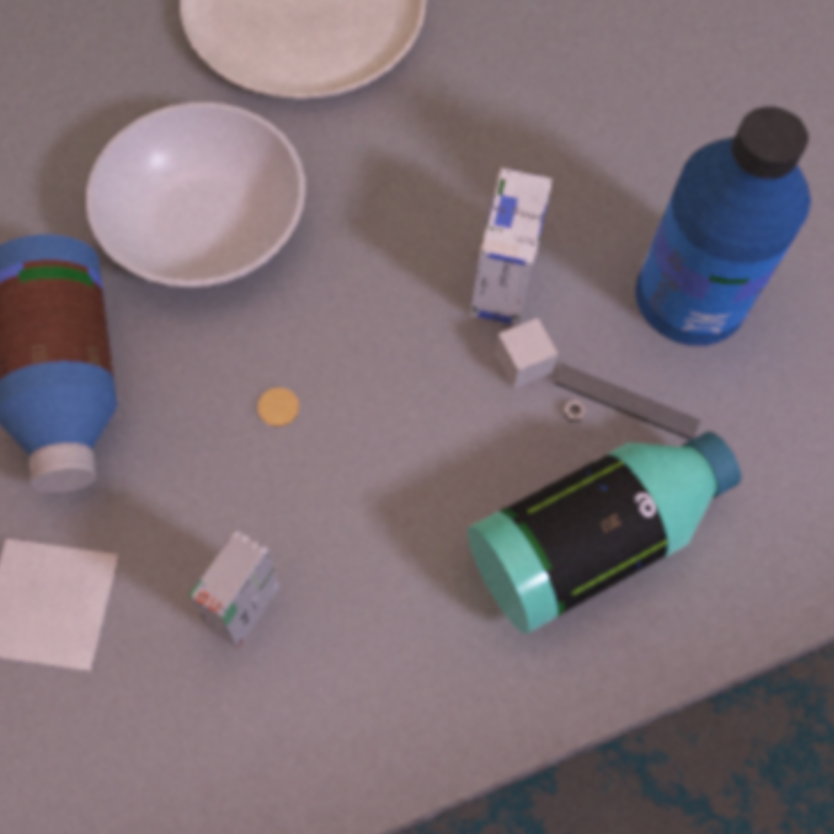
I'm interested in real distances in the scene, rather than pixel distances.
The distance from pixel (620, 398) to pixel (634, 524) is 9.8 centimetres.
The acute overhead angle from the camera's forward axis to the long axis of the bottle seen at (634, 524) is 57°.
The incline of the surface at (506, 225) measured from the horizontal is 0°.
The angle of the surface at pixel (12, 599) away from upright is 90°.
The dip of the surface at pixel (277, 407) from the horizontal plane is 0°.
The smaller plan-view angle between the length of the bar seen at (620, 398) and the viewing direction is 70°.
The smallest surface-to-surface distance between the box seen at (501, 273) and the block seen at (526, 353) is 0.9 centimetres.
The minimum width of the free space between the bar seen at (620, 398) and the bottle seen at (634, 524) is 1.7 centimetres.
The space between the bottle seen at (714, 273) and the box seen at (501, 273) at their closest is 5.8 centimetres.
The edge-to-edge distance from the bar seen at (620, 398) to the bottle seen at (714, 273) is 4.0 centimetres.
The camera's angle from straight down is 23°.
